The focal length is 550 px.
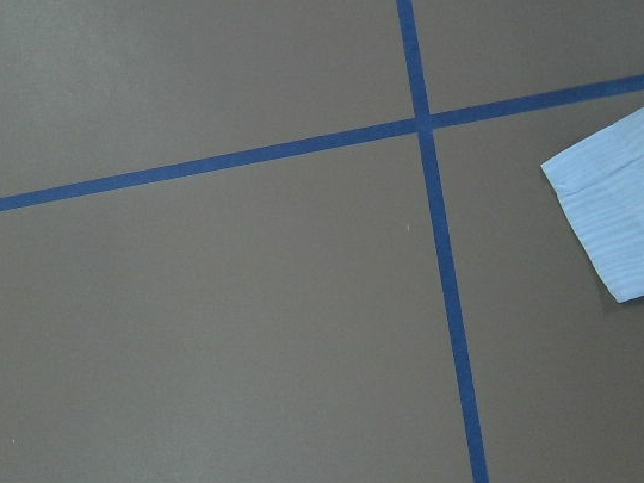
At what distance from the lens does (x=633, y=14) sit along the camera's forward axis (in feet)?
1.167

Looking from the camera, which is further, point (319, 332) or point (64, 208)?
point (64, 208)

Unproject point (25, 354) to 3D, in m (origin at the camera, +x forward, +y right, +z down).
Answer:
(0.414, -0.226, 0.087)

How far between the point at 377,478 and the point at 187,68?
31.6cm

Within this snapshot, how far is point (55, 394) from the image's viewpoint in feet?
1.346

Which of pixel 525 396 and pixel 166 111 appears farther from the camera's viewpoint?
pixel 166 111

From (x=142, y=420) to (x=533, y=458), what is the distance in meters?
0.272

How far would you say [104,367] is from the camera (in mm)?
405

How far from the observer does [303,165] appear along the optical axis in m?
0.384

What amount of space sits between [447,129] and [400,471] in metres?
0.232

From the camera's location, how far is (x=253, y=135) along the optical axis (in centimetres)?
38.9

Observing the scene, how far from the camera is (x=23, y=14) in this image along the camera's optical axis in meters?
0.412

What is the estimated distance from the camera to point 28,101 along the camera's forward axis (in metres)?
0.412

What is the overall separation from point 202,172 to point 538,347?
25.6cm

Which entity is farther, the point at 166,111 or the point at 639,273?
the point at 166,111

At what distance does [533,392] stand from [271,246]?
0.199 meters

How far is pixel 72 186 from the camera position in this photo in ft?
1.337

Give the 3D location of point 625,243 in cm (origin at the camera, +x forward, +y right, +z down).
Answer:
(35.6, 19.0, 0.2)

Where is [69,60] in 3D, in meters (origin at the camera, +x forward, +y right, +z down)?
(0.407, -0.188, -0.135)

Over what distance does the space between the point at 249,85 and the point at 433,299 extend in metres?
0.195

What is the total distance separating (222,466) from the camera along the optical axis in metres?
0.393
